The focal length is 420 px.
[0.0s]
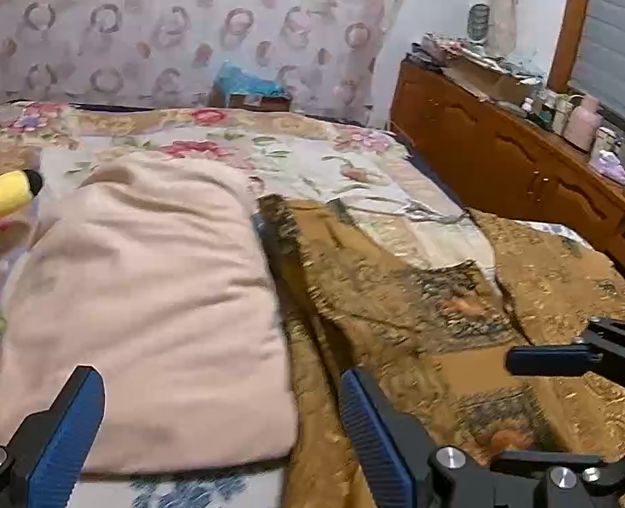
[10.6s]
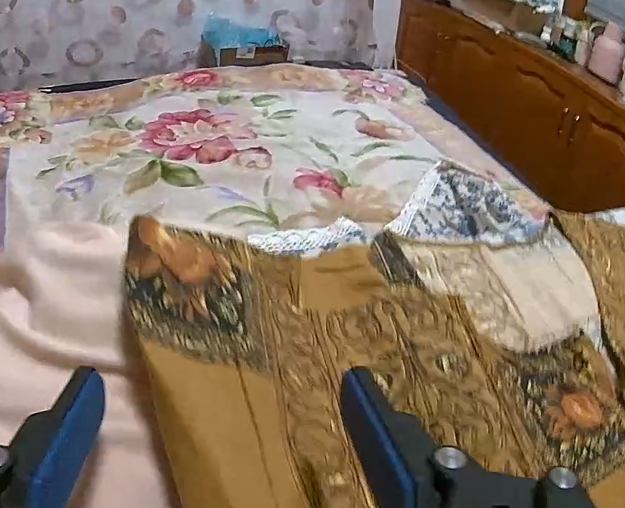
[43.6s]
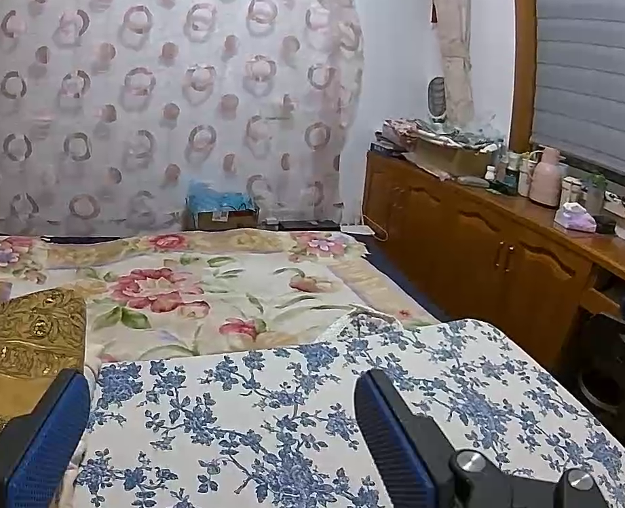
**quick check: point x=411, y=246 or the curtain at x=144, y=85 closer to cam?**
the curtain at x=144, y=85

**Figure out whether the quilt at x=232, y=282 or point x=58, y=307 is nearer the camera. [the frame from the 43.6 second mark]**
point x=58, y=307

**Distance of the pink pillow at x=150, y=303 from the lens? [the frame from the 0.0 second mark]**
20.9 cm

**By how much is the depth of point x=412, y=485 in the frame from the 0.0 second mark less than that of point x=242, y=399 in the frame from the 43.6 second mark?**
30.2 cm

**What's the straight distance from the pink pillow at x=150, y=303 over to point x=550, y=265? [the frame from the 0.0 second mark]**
43.2 cm

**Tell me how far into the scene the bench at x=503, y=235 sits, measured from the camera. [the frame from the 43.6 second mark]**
148.3 cm

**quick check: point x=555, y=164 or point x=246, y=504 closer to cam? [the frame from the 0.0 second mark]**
point x=246, y=504

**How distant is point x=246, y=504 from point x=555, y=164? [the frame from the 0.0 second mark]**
157.8 cm

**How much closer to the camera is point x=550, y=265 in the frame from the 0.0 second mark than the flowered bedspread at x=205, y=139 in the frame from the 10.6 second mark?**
39.1 cm

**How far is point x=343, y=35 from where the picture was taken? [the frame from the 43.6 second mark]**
198.2 cm

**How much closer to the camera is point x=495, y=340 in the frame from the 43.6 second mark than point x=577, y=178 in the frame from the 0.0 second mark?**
74.2 cm

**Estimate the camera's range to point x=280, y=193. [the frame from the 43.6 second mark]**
215.5 cm

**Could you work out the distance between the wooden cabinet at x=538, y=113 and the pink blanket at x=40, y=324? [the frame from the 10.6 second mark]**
161.5 cm

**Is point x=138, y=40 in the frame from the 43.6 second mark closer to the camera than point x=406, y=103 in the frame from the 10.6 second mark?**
no

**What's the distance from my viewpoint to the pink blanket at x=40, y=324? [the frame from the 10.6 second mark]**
12.8 cm

